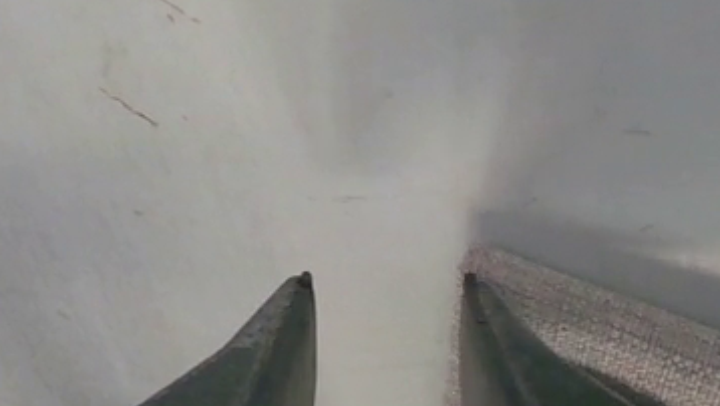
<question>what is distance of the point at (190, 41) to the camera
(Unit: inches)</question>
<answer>6.5 in</answer>
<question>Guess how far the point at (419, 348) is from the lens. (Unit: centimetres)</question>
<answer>17.5 cm</answer>
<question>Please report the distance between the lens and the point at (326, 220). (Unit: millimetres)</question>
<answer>170 mm</answer>
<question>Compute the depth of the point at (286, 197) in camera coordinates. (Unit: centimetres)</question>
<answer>17.2 cm</answer>
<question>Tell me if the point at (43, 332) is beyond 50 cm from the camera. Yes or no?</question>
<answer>no</answer>
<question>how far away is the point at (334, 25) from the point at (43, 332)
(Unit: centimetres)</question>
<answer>14.6 cm</answer>
